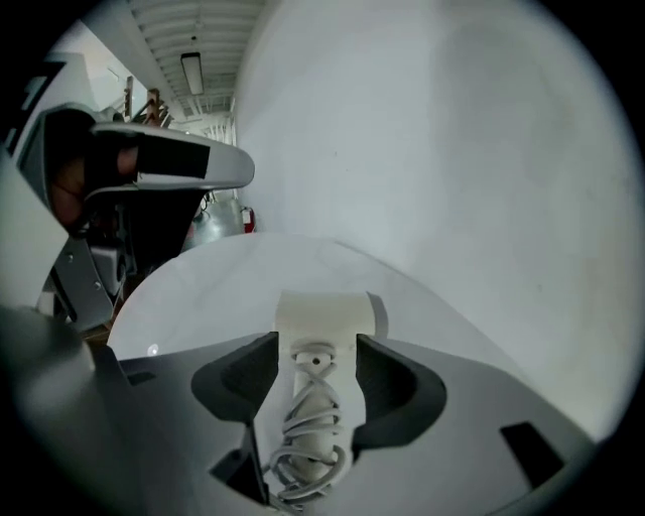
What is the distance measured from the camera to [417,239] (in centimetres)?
24.4

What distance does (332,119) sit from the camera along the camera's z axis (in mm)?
323

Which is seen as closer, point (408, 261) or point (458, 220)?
point (458, 220)

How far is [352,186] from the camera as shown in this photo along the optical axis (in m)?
0.344

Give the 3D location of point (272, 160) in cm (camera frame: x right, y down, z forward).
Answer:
(-28.4, -54.6, 75.2)

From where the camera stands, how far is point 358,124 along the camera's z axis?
268mm

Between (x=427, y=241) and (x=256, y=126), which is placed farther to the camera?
(x=256, y=126)

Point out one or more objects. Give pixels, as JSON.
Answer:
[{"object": "tabletop", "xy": [201, 282]}, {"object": "barrel", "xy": [320, 310]}]

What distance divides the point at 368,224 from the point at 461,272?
209 mm

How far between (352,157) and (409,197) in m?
0.171

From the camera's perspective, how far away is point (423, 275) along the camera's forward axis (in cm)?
24.8

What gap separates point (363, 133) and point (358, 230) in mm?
222

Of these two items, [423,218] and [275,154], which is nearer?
[423,218]

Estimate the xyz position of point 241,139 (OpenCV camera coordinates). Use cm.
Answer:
(-103.3, -149.6, 150.6)

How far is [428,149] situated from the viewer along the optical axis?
0.593ft

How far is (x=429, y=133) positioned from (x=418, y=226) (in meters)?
0.155

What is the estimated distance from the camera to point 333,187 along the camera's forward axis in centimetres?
40.5

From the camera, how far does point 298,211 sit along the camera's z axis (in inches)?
24.87
